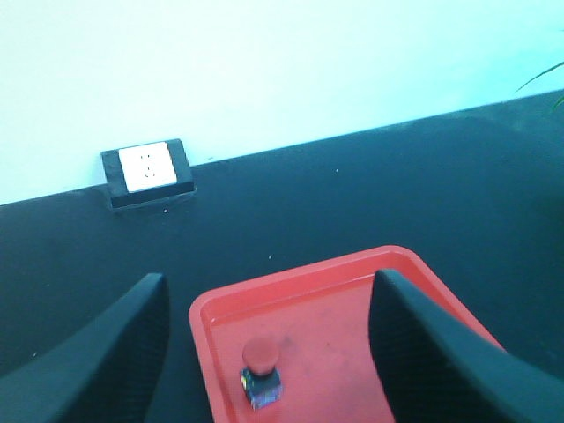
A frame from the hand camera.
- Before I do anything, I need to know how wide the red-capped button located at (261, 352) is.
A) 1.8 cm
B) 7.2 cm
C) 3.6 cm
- C
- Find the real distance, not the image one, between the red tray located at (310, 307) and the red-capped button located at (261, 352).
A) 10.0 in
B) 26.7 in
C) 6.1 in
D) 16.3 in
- C
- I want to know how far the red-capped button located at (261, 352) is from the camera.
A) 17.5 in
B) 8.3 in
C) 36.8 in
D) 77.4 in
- A
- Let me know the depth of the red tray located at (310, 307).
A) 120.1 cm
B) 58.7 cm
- B
